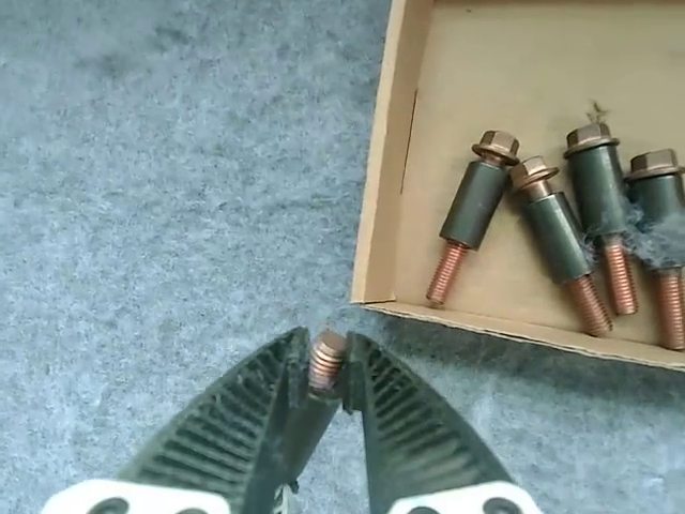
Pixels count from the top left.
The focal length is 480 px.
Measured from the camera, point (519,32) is 207 mm away.
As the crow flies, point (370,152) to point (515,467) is 139 mm.
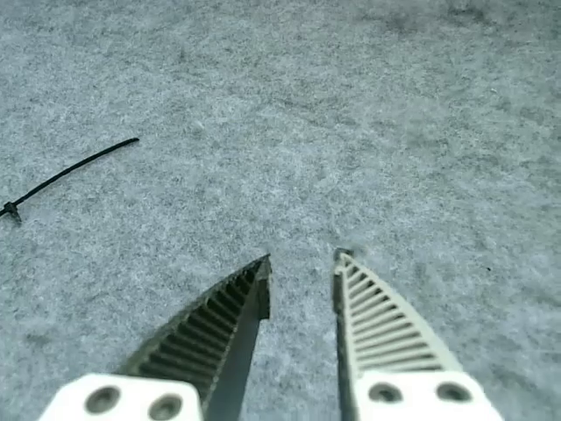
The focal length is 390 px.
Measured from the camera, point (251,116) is 214 mm away.
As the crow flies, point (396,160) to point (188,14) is 172 mm.
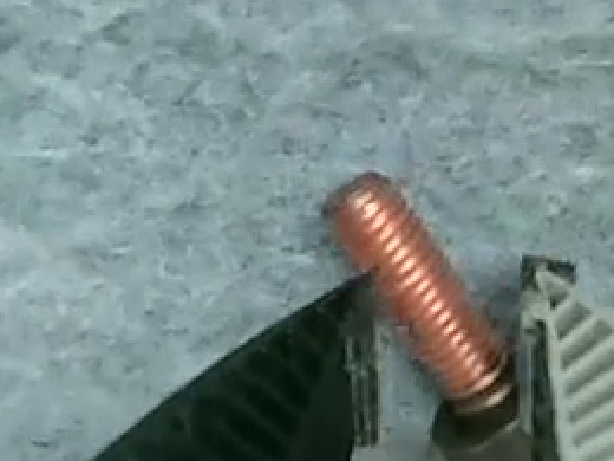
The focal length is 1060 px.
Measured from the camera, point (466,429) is 135 mm away.
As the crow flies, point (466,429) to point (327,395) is 29 mm.
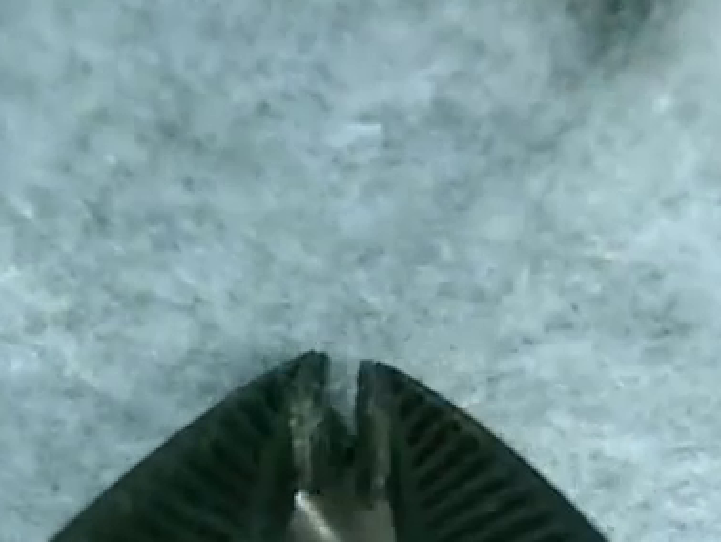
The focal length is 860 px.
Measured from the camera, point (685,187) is 100 mm away.
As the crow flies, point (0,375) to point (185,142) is 49 mm.
